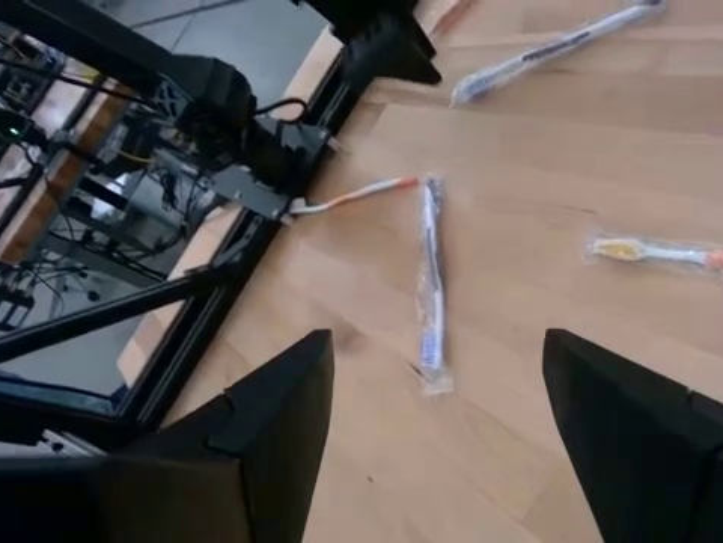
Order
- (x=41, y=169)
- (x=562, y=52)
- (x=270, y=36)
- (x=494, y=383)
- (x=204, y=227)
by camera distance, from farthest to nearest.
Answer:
(x=270, y=36) → (x=41, y=169) → (x=204, y=227) → (x=562, y=52) → (x=494, y=383)

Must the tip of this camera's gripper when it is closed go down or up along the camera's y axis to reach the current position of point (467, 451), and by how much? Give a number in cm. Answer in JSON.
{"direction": "down", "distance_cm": 10.6}

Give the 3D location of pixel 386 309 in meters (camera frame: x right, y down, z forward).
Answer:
(0.023, 0.034, 0.433)

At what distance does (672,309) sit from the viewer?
11.05 inches

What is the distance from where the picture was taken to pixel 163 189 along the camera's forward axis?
2.572m

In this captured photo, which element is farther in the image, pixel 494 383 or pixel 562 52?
pixel 562 52

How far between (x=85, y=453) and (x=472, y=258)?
0.438 meters

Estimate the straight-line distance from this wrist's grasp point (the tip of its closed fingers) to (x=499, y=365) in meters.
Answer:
0.250

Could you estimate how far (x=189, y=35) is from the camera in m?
4.209

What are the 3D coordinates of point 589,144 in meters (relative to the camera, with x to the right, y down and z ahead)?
(0.178, -0.099, 0.367)

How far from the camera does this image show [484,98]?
18.35 inches

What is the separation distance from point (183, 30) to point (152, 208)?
2.559 metres

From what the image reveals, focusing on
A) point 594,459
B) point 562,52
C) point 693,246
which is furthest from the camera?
point 562,52

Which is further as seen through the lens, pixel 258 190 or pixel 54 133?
pixel 54 133

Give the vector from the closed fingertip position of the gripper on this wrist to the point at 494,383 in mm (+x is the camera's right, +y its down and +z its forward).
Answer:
(75, 61, 229)

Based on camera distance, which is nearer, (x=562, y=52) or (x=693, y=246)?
(x=693, y=246)

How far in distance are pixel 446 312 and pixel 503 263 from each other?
60 mm

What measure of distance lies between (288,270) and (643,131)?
0.373 meters

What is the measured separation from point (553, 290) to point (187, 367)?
434mm

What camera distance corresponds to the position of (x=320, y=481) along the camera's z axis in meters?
0.403

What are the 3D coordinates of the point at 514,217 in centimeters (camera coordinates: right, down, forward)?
(12.4, -4.3, 38.5)

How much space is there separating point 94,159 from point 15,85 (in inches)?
48.31

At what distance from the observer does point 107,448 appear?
55.8cm

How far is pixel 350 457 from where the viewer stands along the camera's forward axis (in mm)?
393

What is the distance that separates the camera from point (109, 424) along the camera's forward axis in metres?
0.563

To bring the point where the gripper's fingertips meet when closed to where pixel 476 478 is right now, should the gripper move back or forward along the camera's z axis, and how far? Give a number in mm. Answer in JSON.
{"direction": "forward", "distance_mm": 210}

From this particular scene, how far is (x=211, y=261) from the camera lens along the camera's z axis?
621 millimetres
